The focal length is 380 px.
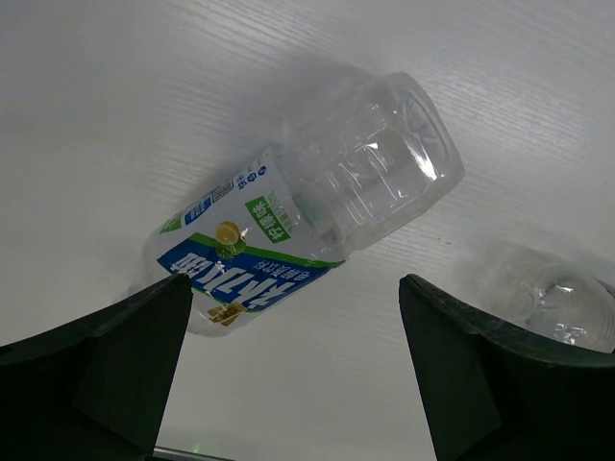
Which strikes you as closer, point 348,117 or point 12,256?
point 348,117

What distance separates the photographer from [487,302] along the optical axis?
262 mm

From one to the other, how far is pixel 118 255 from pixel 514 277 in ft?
0.860

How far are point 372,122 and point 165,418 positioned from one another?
0.888 feet

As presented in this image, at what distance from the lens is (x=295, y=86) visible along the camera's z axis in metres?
0.201

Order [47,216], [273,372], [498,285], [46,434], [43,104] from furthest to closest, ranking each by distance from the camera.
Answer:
[273,372], [498,285], [47,216], [43,104], [46,434]

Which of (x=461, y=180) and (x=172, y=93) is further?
(x=461, y=180)

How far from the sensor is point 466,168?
223 millimetres

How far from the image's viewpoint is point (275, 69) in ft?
0.648

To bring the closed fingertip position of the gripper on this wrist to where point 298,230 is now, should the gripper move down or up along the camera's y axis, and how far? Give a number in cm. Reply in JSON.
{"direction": "up", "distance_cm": 1.9}

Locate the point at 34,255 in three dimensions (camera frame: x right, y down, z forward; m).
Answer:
(-0.174, 0.013, 0.235)

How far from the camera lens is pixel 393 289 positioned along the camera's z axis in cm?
25.5

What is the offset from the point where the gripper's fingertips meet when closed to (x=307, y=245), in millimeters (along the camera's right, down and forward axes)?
(5, -12, 20)

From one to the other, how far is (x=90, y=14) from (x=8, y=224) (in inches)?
5.25

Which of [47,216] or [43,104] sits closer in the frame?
[43,104]

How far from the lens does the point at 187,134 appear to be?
209mm

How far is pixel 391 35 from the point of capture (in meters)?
0.193

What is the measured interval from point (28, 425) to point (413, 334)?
107 mm

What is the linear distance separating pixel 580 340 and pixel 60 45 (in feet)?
1.065

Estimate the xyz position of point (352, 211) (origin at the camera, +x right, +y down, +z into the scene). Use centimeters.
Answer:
(2.6, -1.5, 23.1)

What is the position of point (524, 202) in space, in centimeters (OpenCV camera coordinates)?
(13.4, -2.1, 23.4)

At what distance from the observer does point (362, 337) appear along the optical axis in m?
0.270

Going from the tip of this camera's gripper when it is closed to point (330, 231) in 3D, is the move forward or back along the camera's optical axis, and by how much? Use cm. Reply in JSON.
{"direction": "forward", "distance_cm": 2.7}

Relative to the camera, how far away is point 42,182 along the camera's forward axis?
216 mm

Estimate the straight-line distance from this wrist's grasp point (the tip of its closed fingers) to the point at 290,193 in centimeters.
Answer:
3.7

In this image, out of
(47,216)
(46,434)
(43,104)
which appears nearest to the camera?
(46,434)

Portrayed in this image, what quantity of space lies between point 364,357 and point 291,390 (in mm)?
63
